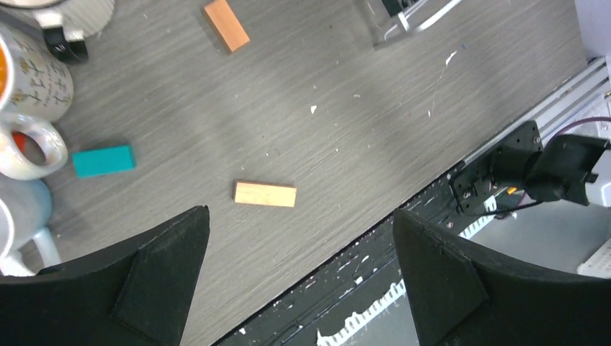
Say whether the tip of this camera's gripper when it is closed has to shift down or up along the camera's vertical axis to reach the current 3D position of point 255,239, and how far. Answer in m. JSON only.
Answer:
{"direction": "down", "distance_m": 0.065}

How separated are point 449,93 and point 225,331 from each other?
18.27 inches

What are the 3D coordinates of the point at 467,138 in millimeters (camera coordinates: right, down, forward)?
(260, -58, 495)

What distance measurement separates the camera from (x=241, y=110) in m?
0.368

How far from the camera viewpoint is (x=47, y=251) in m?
0.294

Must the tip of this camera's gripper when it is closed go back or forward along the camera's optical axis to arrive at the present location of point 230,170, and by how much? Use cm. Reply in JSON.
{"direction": "forward", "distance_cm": 22.4}

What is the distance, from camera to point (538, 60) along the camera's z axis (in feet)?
1.716

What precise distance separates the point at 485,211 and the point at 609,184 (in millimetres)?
184

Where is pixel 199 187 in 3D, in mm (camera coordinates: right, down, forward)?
(-123, 15, 365)

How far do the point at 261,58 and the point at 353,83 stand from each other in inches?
4.94

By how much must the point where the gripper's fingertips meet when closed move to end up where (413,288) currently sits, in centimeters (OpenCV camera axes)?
(4.5, 2.6, -2.9)

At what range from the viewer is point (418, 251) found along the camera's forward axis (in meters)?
0.116

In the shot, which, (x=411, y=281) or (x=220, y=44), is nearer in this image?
(x=411, y=281)

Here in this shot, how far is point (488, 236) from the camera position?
0.542m

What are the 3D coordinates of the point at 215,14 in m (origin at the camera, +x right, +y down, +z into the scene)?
(-0.093, -0.166, 0.320)

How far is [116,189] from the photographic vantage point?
1.098 ft

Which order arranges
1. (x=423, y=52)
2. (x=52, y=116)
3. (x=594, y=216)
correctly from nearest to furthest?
(x=52, y=116)
(x=423, y=52)
(x=594, y=216)

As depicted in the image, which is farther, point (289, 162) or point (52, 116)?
point (289, 162)

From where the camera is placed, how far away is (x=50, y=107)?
0.261m

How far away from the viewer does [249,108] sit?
370 millimetres

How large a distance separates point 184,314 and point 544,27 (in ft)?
2.196

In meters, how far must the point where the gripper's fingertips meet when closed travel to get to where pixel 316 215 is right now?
0.277

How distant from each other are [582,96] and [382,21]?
44.8cm

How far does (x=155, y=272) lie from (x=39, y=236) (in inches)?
11.59

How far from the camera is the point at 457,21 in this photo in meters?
0.454

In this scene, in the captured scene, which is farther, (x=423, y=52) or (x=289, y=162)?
(x=423, y=52)

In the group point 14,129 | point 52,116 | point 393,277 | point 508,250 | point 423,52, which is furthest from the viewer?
point 508,250
